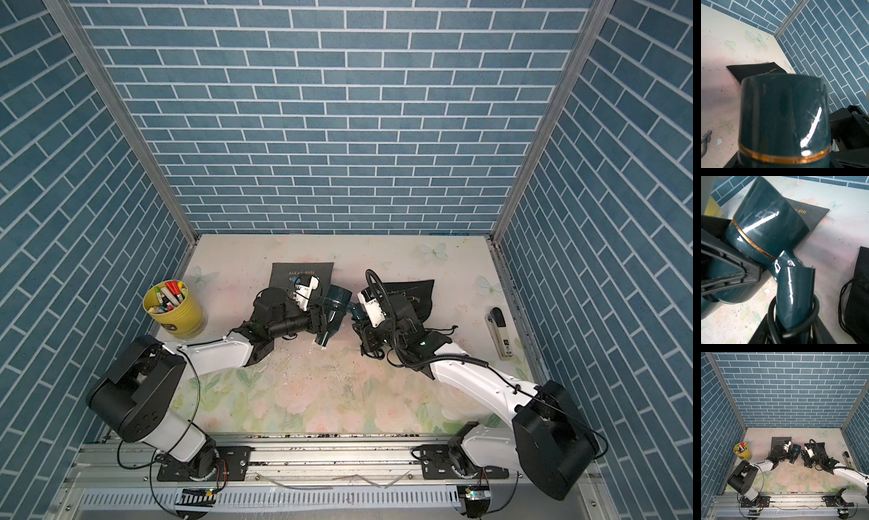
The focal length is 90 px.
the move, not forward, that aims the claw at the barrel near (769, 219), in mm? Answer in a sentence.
Go 15 millimetres left and 83 millimetres up.

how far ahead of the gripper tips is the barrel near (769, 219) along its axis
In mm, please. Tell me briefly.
Something like 15 millimetres.

